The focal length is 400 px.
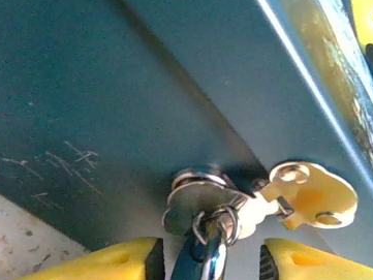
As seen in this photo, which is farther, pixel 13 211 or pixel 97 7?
pixel 13 211

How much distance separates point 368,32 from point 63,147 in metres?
0.12

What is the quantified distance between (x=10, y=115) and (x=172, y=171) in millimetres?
31

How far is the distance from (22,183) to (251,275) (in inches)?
2.70

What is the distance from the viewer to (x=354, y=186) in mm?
75

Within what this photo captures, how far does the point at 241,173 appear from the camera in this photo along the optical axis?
0.08 metres

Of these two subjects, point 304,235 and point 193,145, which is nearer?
point 193,145

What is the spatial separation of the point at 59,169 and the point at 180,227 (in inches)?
1.08

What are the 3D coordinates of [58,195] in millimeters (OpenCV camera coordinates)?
(-28, 12, 89)

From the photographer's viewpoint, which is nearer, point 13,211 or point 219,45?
point 219,45

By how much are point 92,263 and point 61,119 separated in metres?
0.03

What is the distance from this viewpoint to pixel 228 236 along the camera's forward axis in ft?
0.27

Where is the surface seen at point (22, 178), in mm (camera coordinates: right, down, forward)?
(-34, 8, 86)

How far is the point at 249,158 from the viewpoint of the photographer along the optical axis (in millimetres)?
76

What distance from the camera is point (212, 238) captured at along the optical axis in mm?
79

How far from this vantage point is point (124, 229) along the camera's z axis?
0.10 meters

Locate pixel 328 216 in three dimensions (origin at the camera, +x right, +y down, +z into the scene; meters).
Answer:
(0.028, 0.015, 0.079)

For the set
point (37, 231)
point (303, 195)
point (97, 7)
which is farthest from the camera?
point (37, 231)

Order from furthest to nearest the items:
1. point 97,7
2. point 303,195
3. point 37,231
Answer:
1. point 37,231
2. point 303,195
3. point 97,7

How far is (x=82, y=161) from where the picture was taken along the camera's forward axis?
0.08m

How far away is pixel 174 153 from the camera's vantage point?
0.249 ft

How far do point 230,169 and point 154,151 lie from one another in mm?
15

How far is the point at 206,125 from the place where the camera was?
0.07 m
